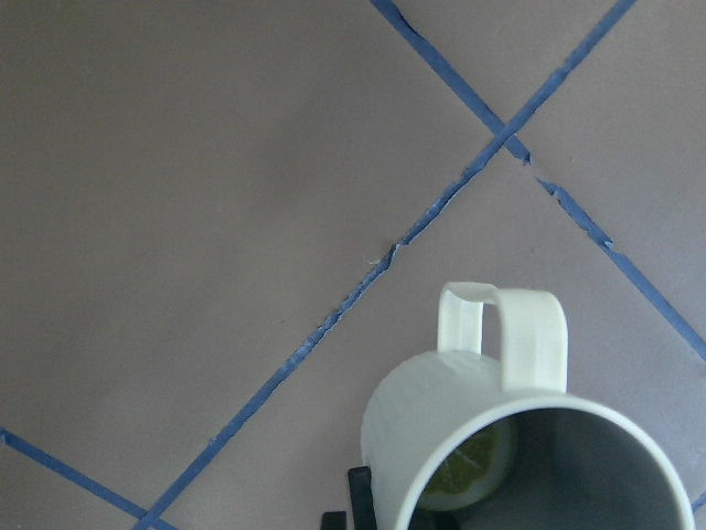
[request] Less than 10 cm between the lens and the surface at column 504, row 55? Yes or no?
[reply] no
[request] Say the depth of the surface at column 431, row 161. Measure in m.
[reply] approx. 0.358 m
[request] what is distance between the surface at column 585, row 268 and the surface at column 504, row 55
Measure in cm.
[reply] approx. 17.0 cm
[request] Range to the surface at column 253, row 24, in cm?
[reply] approx. 32.0 cm
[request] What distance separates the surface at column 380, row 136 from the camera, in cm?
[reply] approx. 34.8 cm
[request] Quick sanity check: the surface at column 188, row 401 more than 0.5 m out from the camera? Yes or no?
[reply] no
